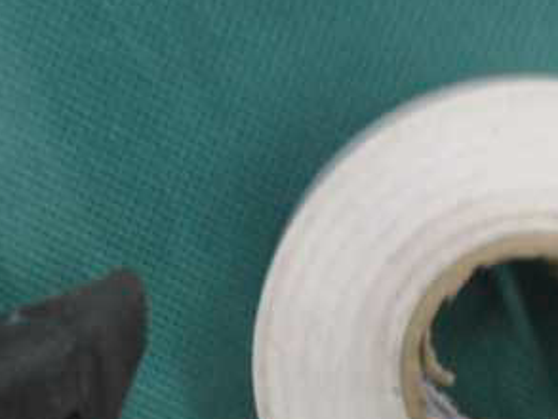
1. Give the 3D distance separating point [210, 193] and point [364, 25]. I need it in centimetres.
approximately 3.3 centimeters
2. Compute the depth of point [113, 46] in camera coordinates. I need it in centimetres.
approximately 17.8 centimeters
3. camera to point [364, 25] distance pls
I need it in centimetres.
approximately 17.6 centimeters
